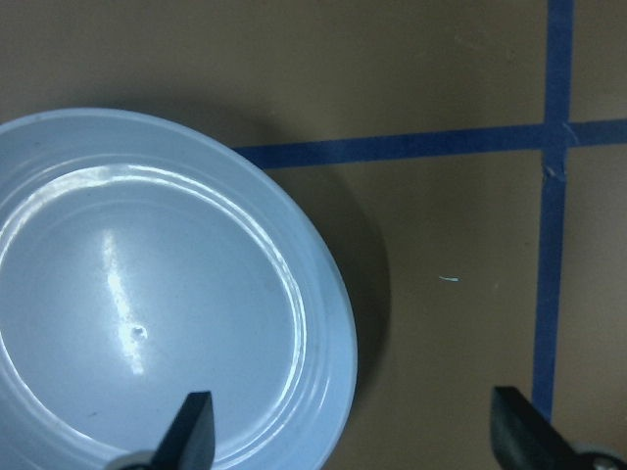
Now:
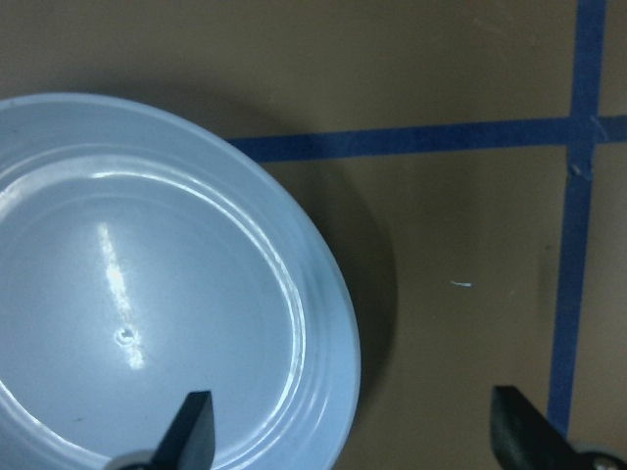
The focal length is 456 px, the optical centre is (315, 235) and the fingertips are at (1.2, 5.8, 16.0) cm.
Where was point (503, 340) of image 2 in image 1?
[489, 331]
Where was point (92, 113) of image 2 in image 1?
[109, 125]
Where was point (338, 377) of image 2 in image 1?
[336, 368]
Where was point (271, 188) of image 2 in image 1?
[274, 192]
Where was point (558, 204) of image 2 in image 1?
[536, 203]
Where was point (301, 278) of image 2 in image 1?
[301, 276]
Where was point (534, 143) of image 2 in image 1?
[512, 148]
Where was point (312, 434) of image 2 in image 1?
[313, 422]
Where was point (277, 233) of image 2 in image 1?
[279, 234]
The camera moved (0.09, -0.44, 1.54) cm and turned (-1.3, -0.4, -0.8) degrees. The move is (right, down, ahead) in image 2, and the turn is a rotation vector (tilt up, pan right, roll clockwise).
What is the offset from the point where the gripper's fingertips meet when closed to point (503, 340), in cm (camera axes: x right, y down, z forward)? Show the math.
Match in image 1: (489, 331)
Lens distortion: small
Without the rotation = (489, 331) rotated by (1.3, 0.4, 0.8) degrees = (491, 323)
Parallax in y = 323 − 340 = -17 px
Pixels from centre = 323 − 235 = 88 px
Depth = (focal length × move down − pixels from centre × move ahead) ÷ parallax = (456 × (-0.44) − 88 × 1.54) ÷ (-17) = (-200.64 − 135.52) ÷ (-17) = -336.16 ÷ (-17) = 19.8 cm
Right of the camera = (x − centre x) × depth ÷ focal length = (503 − 315) × 19.8 ÷ 456 = 8.2 cm
Down from the camera = (y − centre y) × depth ÷ focal length = (340 − 235) × 19.8 ÷ 456 = 4.6 cm
From the fingertips = (right, down, depth) − fingertips = (8.2, 4.6, 19.8) − (1.2, 5.8, 16.0) = (7.0, -1.2, 3.8) cm
Would closing now pinch that exact spot? no
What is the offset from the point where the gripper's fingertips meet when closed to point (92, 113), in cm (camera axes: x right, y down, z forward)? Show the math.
Match in image 1: (109, 125)
Lens distortion: small
Without the rotation = (109, 125) rotated by (1.3, 0.4, 0.8) degrees = (113, 111)
Parallax in x = 113 − 92 = 21 px
Pixels from centre = 113 − 315 = -202 px
Depth = (focal length × move right − pixels from centre × move ahead) ÷ parallax = (456 × 0.09 − (-202) × 1.54) ÷ 21 = (41.04 − (-311.08)) ÷ 21 = 352.12 ÷ 21 = 16.8 cm
Right of the camera = (x − centre x) × depth ÷ focal length = (92 − 315) × 16.8 ÷ 456 = -8.2 cm
Down from the camera = (y − centre y) × depth ÷ focal length = (113 − 235) × 16.8 ÷ 456 = -4.5 cm
From the fingertips = (right, down, depth) − fingertips = (-8.2, -4.5, 16.8) − (1.2, 5.8, 16.0) = (-9.4, -10.3, 0.8) cm
Would closing now pinch that exact spot? no
